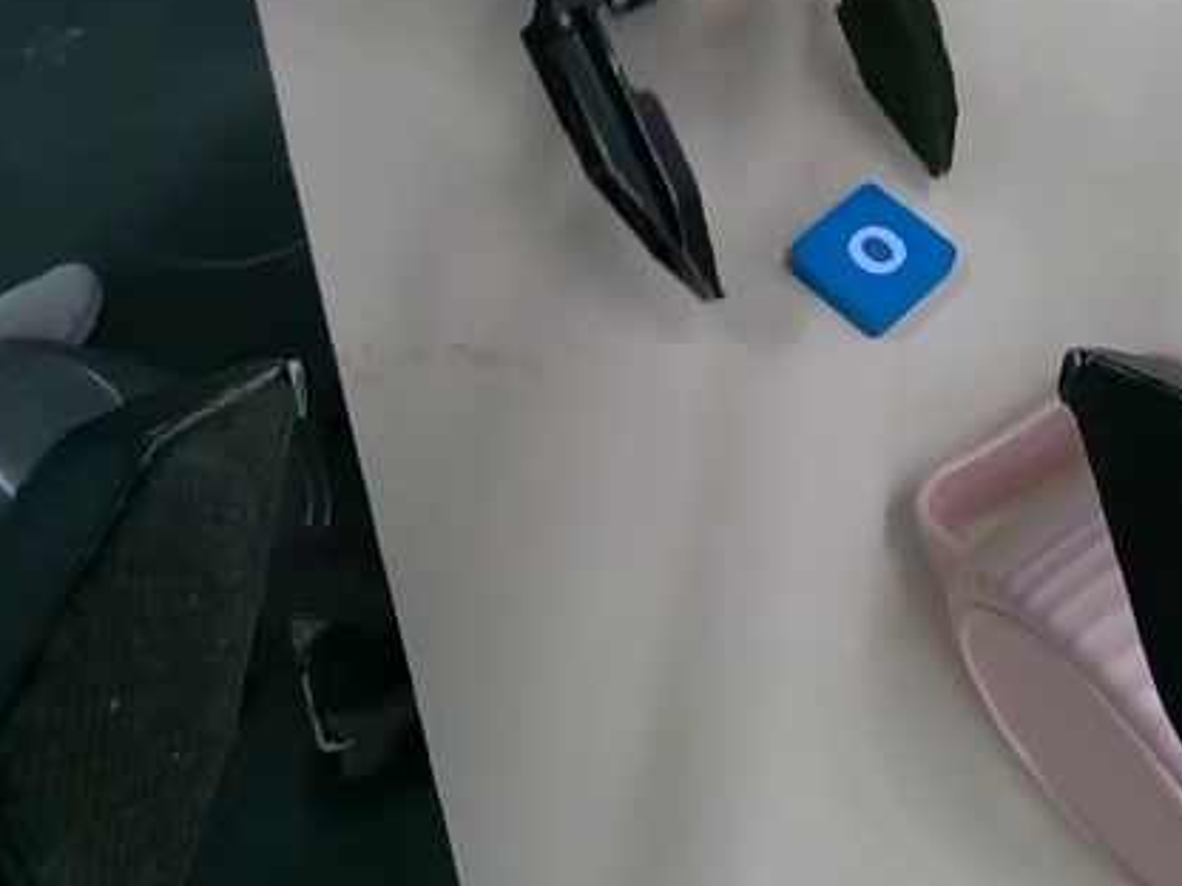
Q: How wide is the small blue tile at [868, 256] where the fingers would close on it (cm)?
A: 3.2 centimetres.
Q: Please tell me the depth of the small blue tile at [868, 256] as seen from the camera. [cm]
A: 27.9 centimetres.
